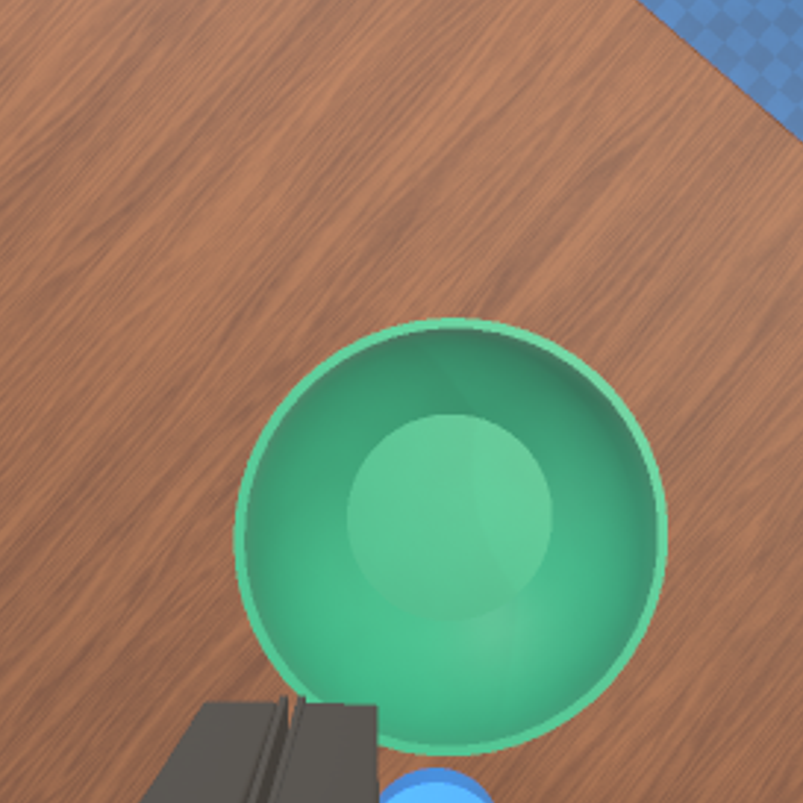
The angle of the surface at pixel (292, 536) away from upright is 36°.
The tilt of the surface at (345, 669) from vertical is 29°.
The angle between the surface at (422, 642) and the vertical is 45°.
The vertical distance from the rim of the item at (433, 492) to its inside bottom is 0.061 meters.
